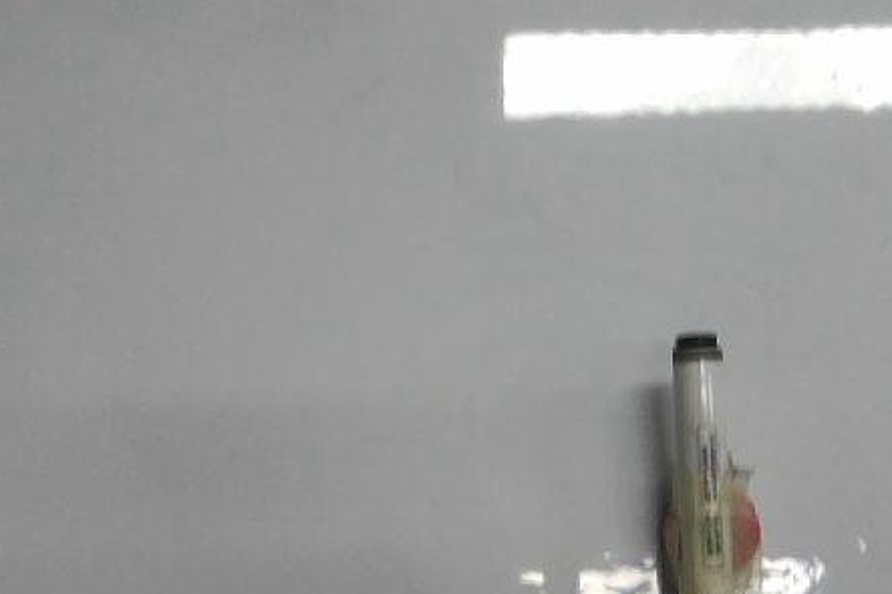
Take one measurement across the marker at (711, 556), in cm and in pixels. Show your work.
Actual span ≈ 2.3 cm
Edge pixels: (671, 556), (748, 556)
Span in the image = 748 - 671 = 77 px
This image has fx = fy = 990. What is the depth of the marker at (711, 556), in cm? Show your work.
Depth = focal length * actual span / span in the image = 990 * 2.3 / 77 = 29.6 cm
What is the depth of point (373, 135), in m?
0.319
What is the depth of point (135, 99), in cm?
31.4
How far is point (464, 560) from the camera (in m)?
0.311
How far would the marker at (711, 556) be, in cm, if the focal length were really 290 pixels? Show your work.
Depth = focal length * actual span / span in the image = 290 * 2.3 / 77 = 8.7 cm
